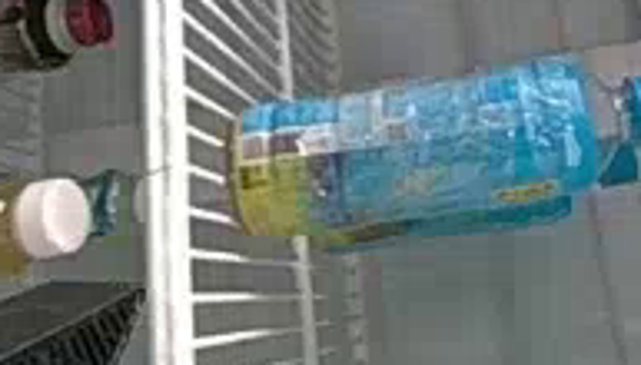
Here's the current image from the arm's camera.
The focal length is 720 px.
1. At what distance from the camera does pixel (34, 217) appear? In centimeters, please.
38.2 cm.
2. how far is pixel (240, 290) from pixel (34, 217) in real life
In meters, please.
Close to 0.263 m.
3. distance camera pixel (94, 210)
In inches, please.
19.7 in, roughly.
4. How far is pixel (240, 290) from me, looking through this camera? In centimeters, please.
Estimated at 62.3 cm.
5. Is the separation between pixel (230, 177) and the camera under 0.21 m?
No
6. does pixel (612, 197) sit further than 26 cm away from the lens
Yes
